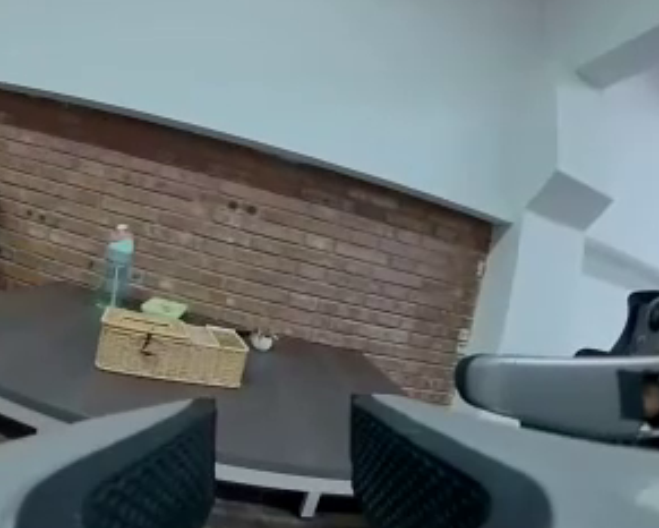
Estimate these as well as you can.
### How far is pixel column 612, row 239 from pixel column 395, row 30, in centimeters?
153.5

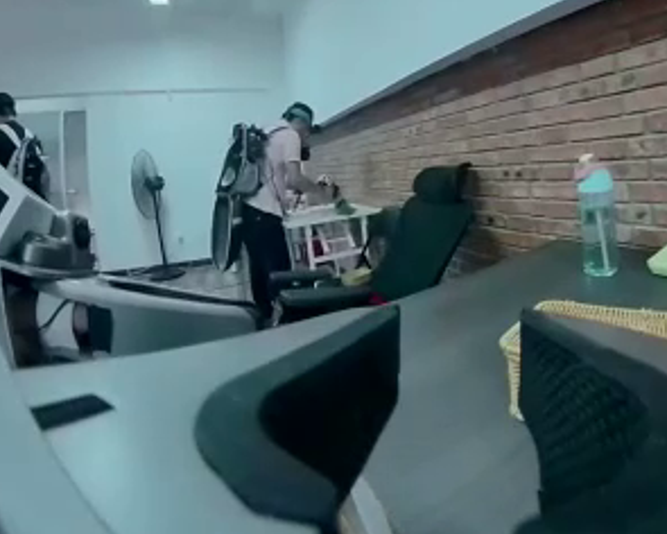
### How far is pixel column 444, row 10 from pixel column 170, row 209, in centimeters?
407.8

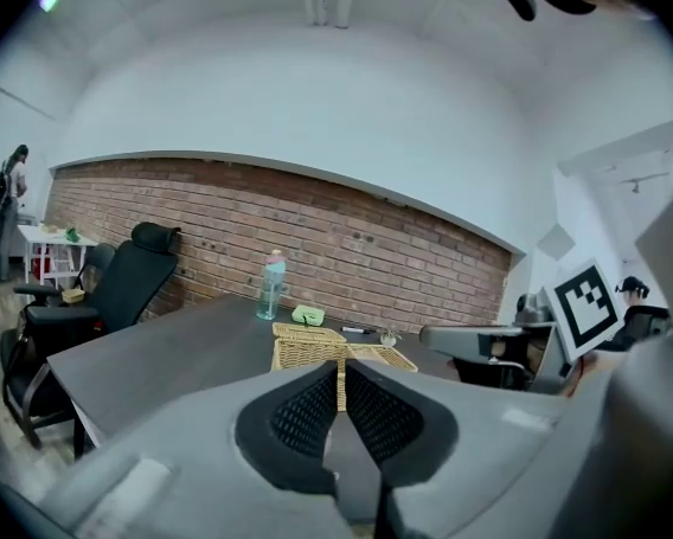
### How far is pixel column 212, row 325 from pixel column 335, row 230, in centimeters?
68.0

